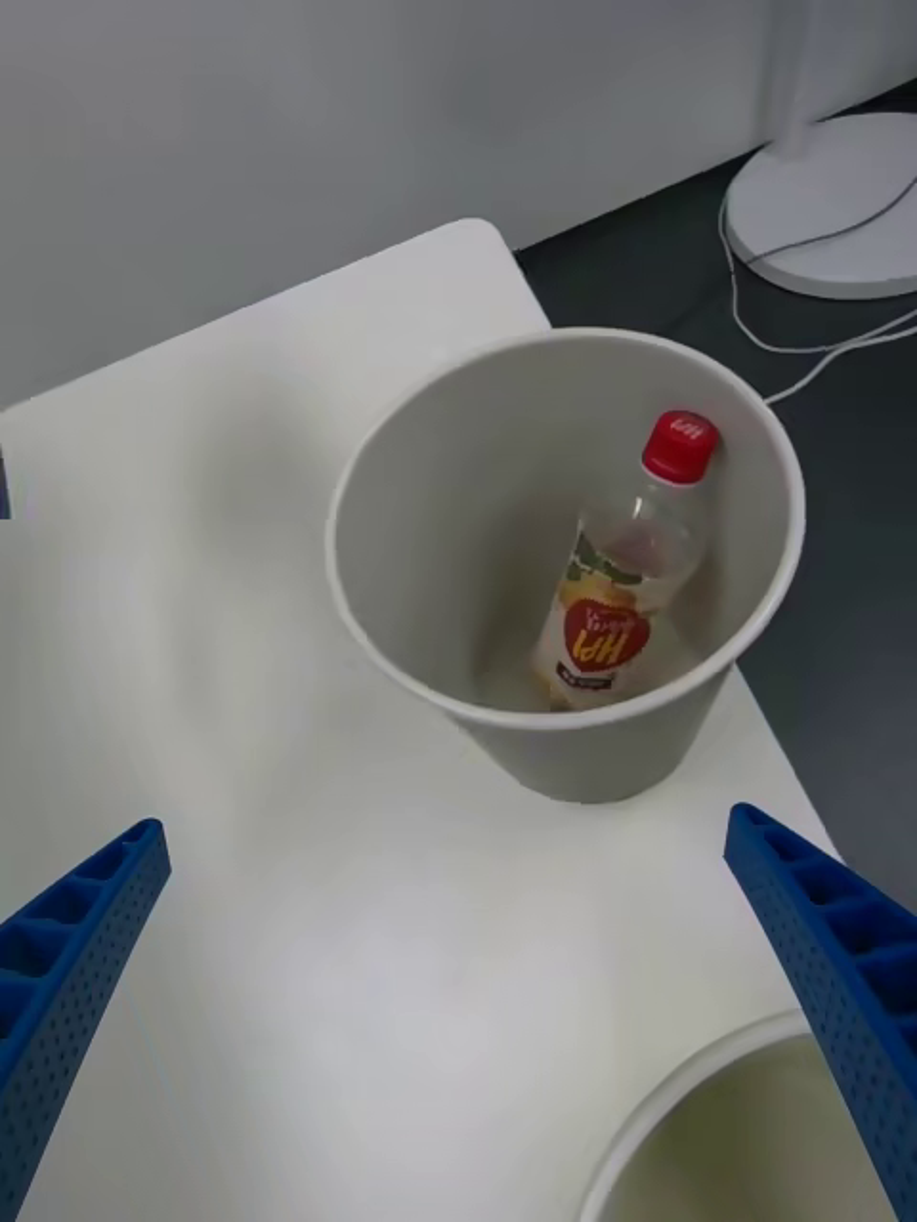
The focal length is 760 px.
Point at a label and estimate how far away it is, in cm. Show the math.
Position in the image: (597, 617)
Edge pixels: (550, 612), (645, 648)
Size in the image = √((645 - 550)² + (648 - 612)²) = 102 px
True size ≈ 5.8 cm
Distance from the camera = focal length × true size / size in the image = 760 × 5.8 / 102 = 43.2 cm
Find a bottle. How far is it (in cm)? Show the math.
Position in the image: (625, 562)
Edge pixels: (577, 536), (676, 589)
Size in the image = √((676 - 577)² + (589 - 536)²) = 112 px
True size ≈ 5.8 cm
Distance from the camera = focal length × true size / size in the image = 760 × 5.8 / 112 = 39.4 cm
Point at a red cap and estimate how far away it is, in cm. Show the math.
Position in the image: (677, 447)
Edge pixels: (665, 480), (694, 415)
Size in the image = √((694 - 665)² + (480 - 415)²) = 71 px
True size ≈ 3.3 cm
Distance from the camera = focal length × true size / size in the image = 760 × 3.3 / 71 = 35.3 cm
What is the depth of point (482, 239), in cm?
78.9
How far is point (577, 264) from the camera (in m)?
1.86
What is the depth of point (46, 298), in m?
1.58
